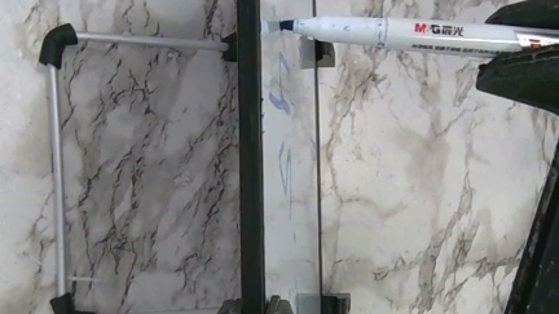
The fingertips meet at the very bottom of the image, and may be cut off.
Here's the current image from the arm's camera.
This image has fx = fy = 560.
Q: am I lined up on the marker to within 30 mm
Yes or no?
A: No.
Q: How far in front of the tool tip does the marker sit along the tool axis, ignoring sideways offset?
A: 79 mm.
